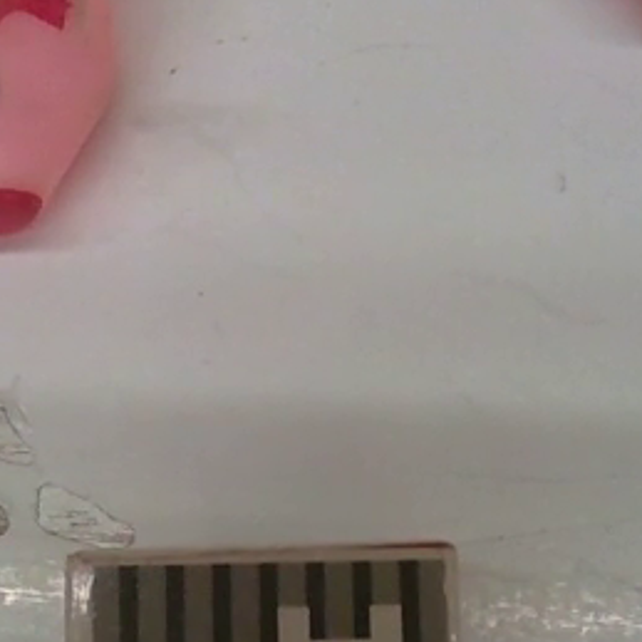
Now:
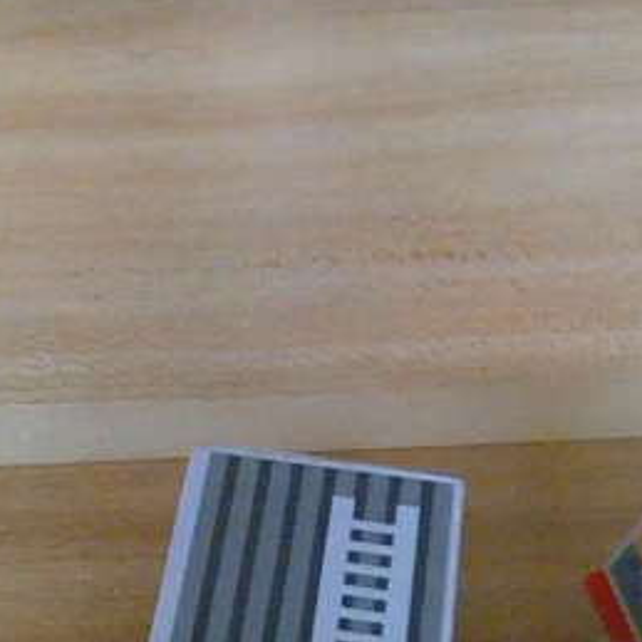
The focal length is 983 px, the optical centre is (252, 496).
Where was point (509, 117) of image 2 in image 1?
out of view
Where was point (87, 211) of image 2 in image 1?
out of view
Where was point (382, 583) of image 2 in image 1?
moved
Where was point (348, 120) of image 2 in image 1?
out of view
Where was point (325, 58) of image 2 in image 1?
out of view
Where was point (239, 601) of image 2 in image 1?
moved
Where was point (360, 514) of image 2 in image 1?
moved
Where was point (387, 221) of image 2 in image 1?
out of view
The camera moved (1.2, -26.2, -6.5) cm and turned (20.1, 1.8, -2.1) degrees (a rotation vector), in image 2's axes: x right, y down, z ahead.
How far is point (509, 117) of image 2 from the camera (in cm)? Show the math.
Same point in image 1: out of view, so can't triangulate
Estimated depth ≈ 16.5 cm
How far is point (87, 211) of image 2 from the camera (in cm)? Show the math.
Same point in image 1: out of view, so can't triangulate
Estimated depth ≈ 15.8 cm
